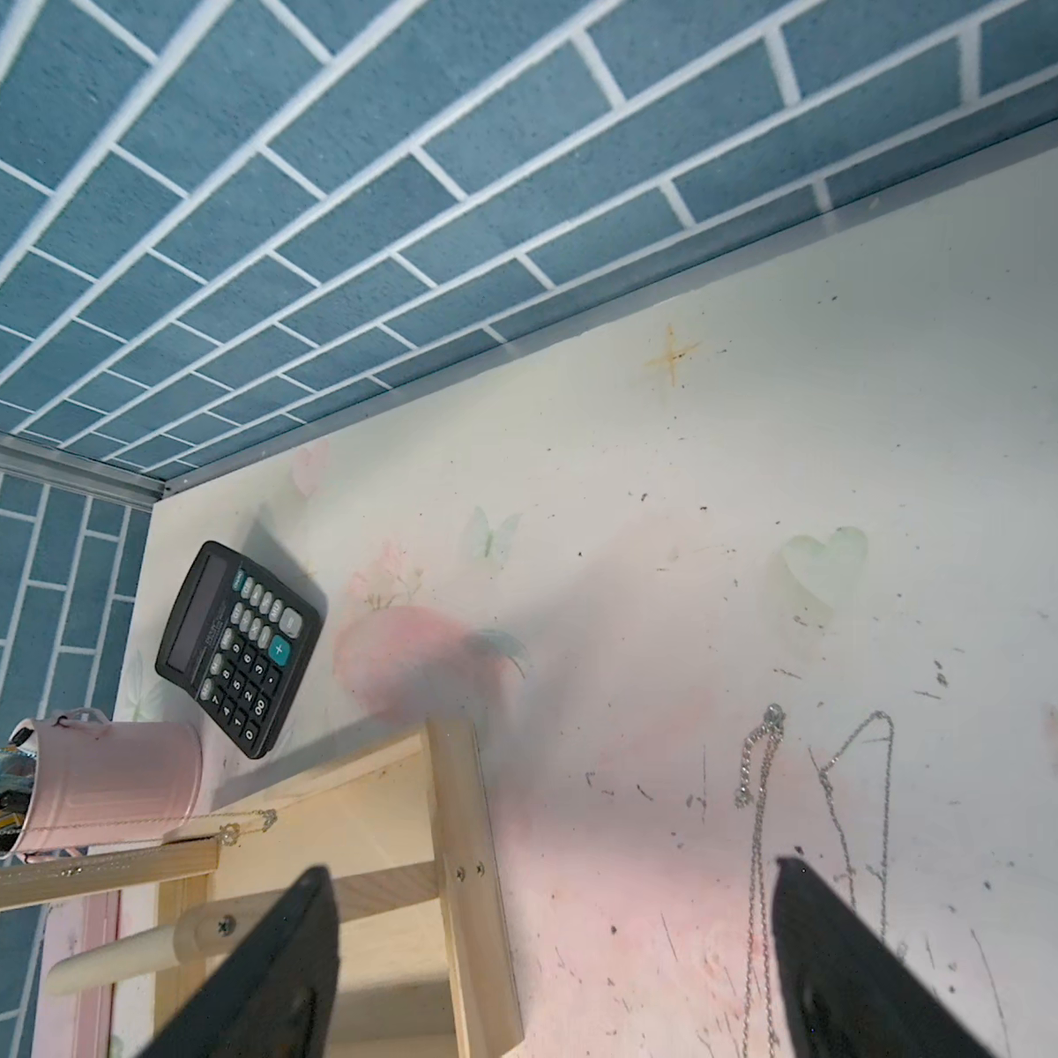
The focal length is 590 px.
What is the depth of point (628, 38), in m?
0.24
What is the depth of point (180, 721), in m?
0.55
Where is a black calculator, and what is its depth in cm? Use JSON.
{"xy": [239, 637], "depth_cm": 48.1}
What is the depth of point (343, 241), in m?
0.35
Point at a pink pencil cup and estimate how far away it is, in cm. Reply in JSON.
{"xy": [115, 787], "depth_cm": 46.0}
